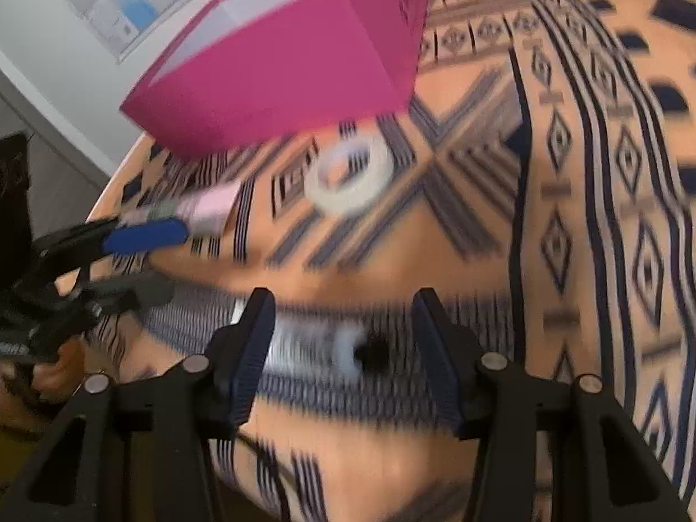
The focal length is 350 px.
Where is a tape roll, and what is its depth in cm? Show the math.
Location: (353, 198)
Endpoints: (310, 199), (390, 153)
Span in the image = √((390 − 310)² + (199 − 153)²) = 92 px
Actual span ≈ 5.6 cm
Distance from the camera = focal length × actual span ÷ span in the image = 350 × 5.6 ÷ 92 = 21.3 cm
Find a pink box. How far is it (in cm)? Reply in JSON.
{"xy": [315, 41], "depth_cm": 19.3}
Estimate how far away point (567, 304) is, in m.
0.11
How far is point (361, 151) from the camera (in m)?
0.23
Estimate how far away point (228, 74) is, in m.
0.23
